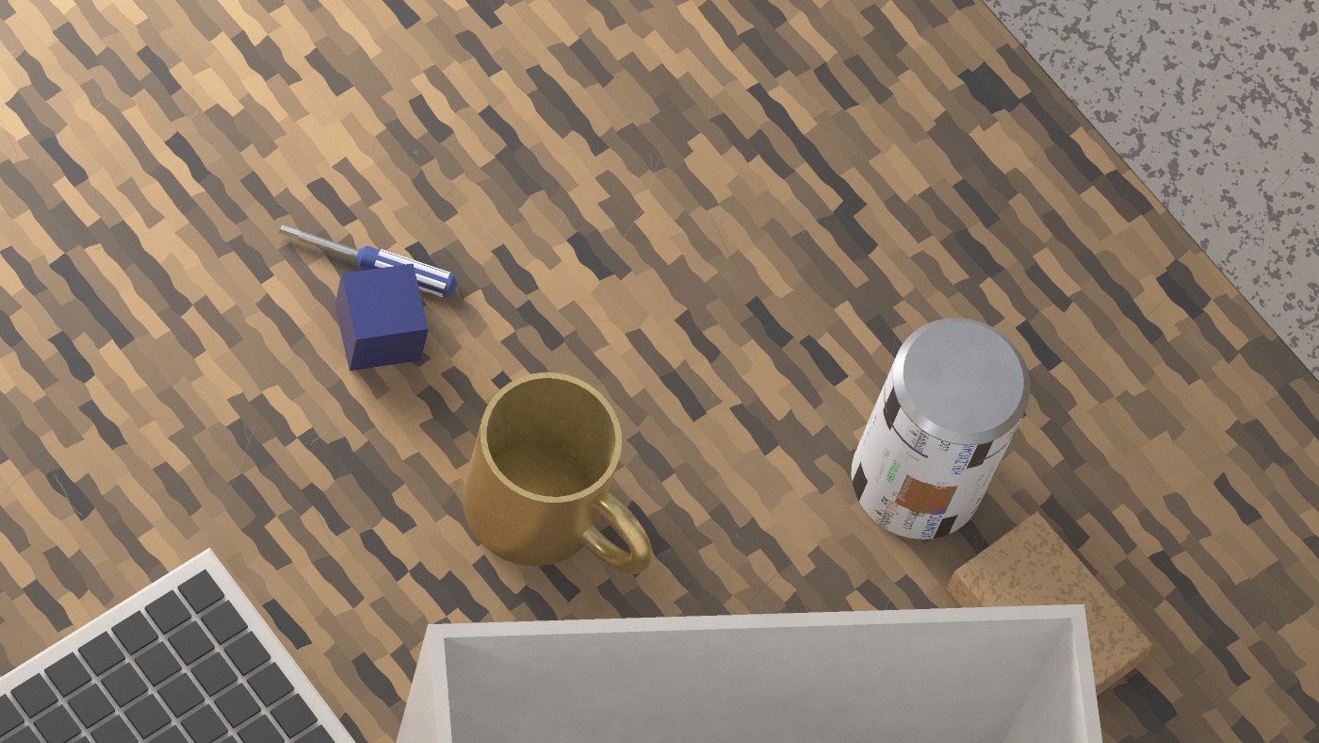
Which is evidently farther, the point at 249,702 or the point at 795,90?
the point at 795,90

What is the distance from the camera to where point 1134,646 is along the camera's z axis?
257.6 cm

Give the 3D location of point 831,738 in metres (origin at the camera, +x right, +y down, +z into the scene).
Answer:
(0.082, 0.174, 2.530)

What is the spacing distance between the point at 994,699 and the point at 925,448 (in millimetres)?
122

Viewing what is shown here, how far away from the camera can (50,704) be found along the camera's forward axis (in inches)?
98.10

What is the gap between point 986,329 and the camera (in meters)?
2.52

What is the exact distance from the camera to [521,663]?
2.40 metres

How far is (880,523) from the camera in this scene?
2.60 meters

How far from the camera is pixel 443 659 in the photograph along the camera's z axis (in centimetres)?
236.3

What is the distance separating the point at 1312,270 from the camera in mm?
3619

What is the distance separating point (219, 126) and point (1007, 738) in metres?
0.50

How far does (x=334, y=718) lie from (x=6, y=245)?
296 mm

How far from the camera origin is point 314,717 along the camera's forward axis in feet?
8.22

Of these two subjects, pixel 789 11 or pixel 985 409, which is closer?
pixel 985 409

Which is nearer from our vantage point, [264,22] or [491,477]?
[491,477]

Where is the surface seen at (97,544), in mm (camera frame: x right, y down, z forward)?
(-269, 83, 2546)

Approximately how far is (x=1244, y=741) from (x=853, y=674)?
0.24 m
